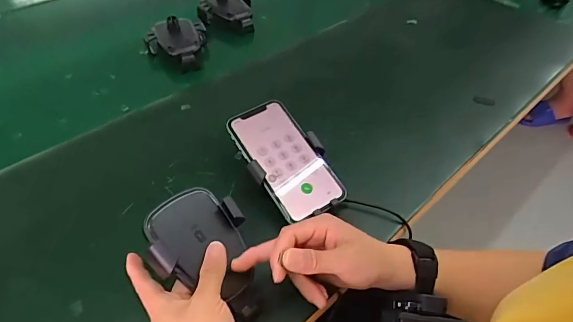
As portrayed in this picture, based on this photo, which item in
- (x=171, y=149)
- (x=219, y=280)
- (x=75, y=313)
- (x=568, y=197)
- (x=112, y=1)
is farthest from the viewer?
(x=568, y=197)

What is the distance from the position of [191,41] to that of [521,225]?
1302 mm

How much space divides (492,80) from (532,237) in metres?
0.760

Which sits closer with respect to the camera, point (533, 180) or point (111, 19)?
point (111, 19)

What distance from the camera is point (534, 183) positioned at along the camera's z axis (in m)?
1.334

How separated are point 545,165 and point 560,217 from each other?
187 mm

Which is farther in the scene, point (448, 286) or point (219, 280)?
point (448, 286)

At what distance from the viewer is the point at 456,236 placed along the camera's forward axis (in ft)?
4.425

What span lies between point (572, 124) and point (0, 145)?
5.733 feet

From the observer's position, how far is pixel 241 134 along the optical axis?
42.5cm

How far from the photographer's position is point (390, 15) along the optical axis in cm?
75.3

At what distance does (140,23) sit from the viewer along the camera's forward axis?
757 millimetres

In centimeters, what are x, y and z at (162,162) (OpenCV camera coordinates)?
(-15.1, 0.2, 46.2)

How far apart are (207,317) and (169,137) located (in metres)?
0.263

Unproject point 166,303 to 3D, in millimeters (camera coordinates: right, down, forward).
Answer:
(-95, 113, 299)

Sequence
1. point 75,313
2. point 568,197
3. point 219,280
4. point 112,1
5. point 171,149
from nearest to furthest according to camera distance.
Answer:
point 219,280, point 75,313, point 171,149, point 112,1, point 568,197

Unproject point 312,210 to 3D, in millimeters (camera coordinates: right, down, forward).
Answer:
(28, 52, 397)

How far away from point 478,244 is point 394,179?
0.596 metres

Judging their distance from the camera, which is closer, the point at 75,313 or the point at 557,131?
the point at 75,313

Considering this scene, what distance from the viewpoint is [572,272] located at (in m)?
0.269

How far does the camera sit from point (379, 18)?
2.447 ft

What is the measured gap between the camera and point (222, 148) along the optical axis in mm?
504

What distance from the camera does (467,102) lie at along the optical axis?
2.909 ft
